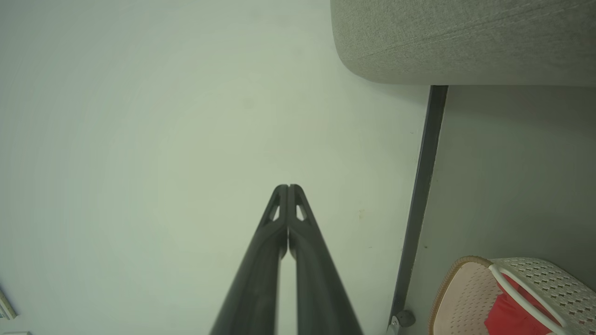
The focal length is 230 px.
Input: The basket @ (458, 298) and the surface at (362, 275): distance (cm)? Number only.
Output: 35.1
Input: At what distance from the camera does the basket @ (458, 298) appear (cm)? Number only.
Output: 47.2
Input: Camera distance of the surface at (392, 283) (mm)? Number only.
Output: 830
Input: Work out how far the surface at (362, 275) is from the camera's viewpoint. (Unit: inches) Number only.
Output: 31.3
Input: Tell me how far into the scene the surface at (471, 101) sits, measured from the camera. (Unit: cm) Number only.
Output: 51.2
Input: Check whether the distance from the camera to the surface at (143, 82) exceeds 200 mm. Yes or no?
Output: Yes
